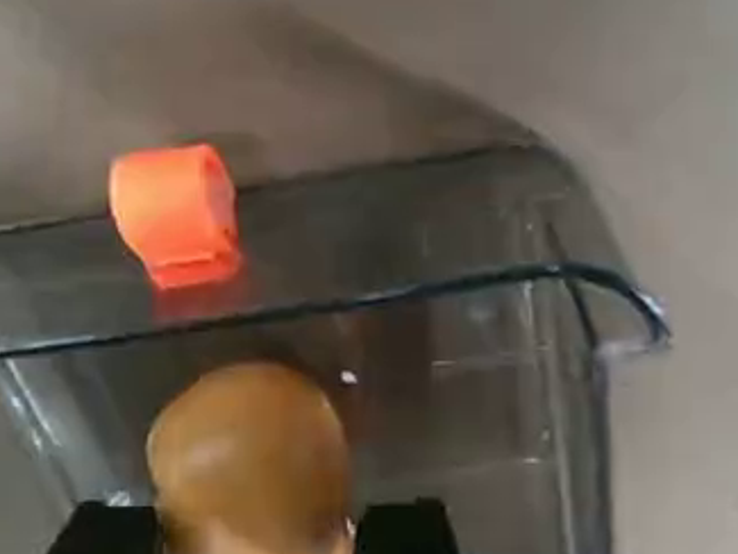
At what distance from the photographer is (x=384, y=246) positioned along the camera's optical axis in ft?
0.440

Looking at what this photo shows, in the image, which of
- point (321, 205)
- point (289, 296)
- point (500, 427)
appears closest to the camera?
point (289, 296)

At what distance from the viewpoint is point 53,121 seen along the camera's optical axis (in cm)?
15.0

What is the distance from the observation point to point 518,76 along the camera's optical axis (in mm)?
145

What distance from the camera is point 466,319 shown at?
0.568ft

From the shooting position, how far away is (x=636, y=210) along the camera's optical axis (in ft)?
0.523

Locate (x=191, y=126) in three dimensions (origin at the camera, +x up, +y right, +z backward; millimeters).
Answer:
(26, -31, -150)

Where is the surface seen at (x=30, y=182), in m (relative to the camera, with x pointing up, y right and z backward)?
(0.017, -0.062, -0.157)

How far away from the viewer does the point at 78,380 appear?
0.184 m

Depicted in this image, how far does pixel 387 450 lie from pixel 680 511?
70mm

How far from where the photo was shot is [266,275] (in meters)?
0.131

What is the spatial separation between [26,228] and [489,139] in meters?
0.087

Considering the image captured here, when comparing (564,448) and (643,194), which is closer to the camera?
(643,194)

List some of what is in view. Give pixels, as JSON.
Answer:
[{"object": "clear pulled-out drawer", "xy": [459, 389]}]

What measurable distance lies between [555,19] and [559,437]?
0.092m

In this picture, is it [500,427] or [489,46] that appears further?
[500,427]

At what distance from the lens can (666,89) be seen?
0.146 metres

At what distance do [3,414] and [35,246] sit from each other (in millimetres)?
49
